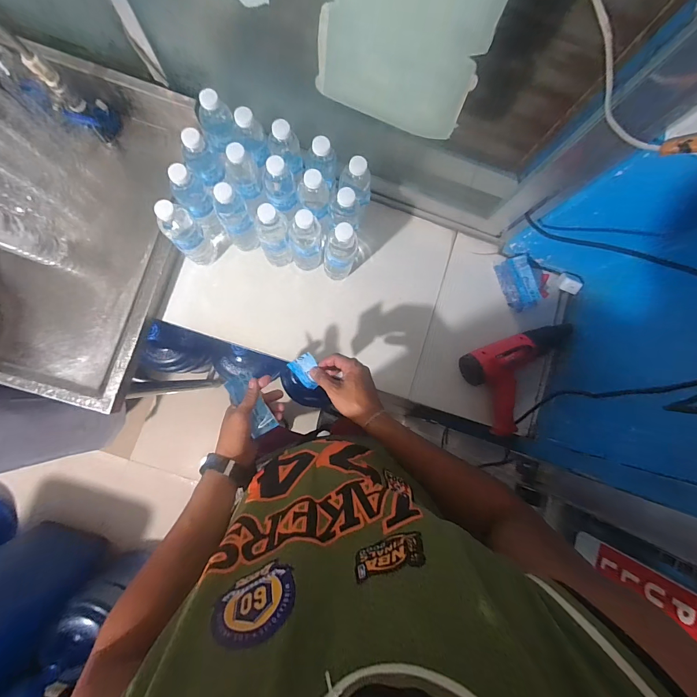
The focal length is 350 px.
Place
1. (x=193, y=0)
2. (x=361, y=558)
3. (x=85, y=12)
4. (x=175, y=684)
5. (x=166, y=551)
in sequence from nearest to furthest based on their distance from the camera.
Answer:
(x=175, y=684) → (x=361, y=558) → (x=166, y=551) → (x=193, y=0) → (x=85, y=12)

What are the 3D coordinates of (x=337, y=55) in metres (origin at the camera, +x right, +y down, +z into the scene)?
(-0.016, -0.424, 0.501)

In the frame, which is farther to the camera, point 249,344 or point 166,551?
point 249,344

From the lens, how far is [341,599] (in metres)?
0.266

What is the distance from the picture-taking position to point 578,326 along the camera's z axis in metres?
0.819

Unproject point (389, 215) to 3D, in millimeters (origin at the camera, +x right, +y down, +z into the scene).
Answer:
(101, -323, 840)

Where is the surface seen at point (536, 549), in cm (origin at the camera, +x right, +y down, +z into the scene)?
(19.2, 20.5, 35.3)

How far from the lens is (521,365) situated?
774mm

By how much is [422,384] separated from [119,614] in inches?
24.98

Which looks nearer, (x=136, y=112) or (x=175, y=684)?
(x=175, y=684)

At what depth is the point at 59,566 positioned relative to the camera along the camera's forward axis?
144.8cm

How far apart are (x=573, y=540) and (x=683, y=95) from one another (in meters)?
0.650

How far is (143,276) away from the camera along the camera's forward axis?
0.739 metres

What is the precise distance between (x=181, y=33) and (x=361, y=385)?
657 millimetres

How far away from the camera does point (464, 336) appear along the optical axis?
842mm

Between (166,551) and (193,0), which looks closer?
(166,551)

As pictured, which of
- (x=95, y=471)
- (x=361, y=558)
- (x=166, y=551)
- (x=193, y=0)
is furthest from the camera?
(x=95, y=471)

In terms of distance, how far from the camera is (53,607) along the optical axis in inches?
53.17

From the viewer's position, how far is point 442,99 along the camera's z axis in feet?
1.724

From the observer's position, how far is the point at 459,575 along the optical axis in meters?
0.262

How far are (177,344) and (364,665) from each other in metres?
1.201

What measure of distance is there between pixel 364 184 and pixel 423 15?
272mm

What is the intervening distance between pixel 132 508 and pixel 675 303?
2.012 meters
